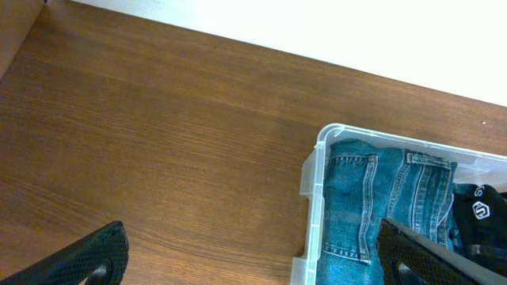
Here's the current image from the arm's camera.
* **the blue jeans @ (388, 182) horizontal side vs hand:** Right.
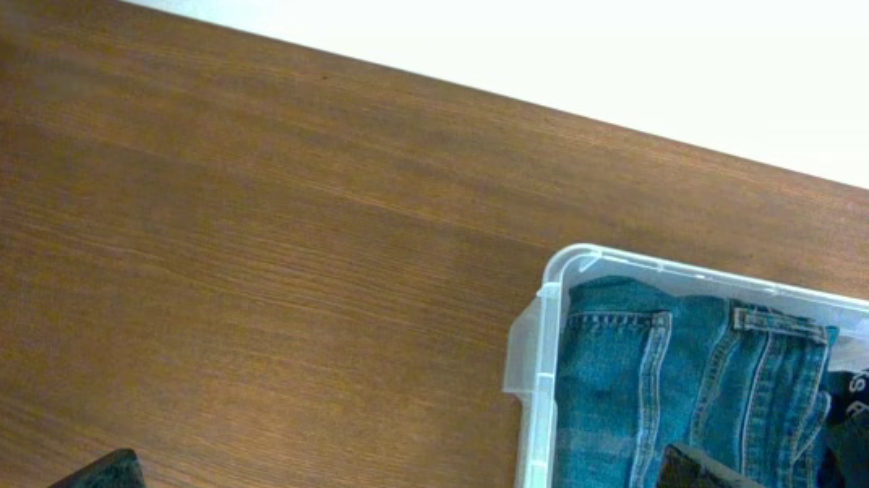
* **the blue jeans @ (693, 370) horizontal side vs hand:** Right.
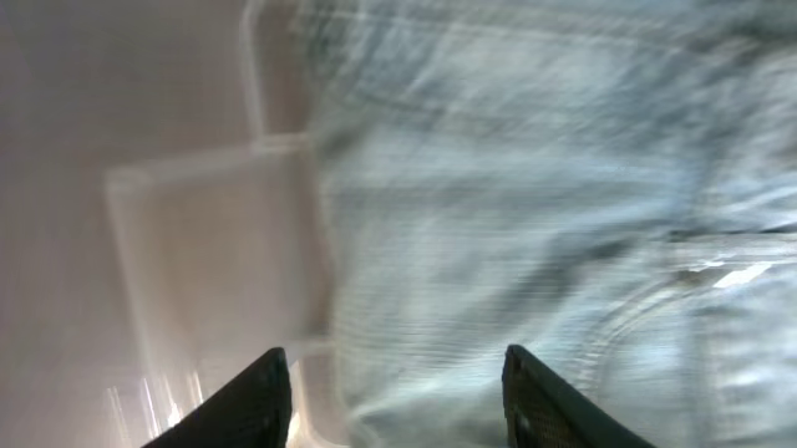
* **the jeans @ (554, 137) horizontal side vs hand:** Right.
